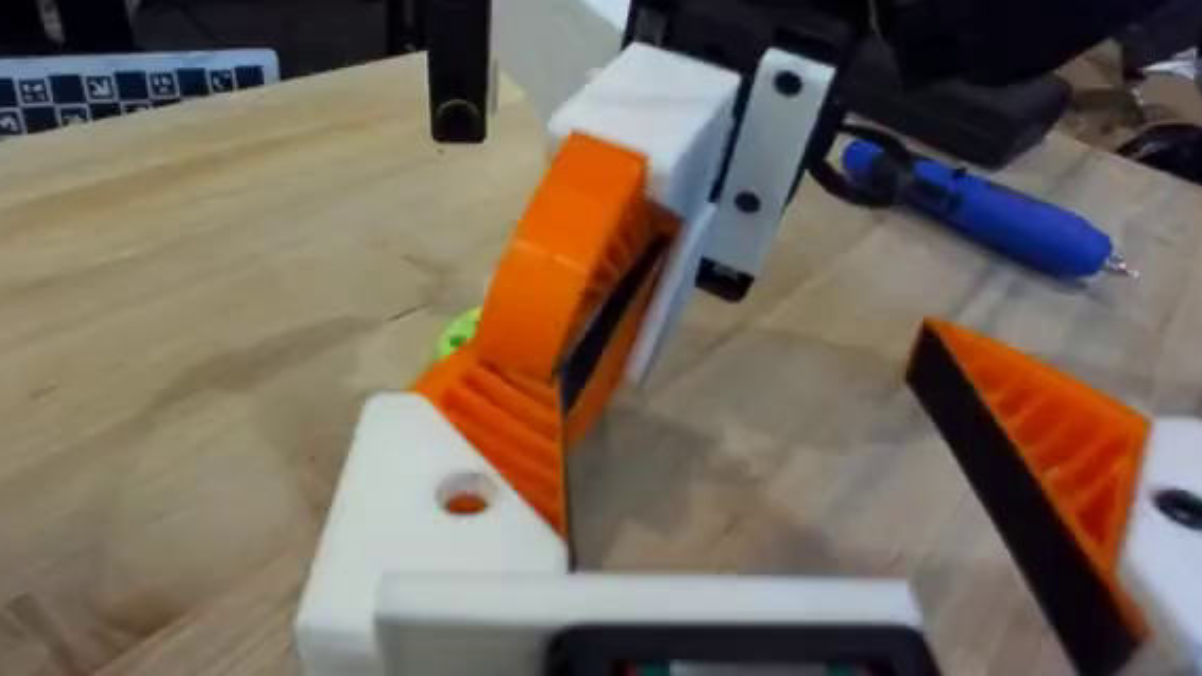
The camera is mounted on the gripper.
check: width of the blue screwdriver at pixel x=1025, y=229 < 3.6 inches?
Yes.
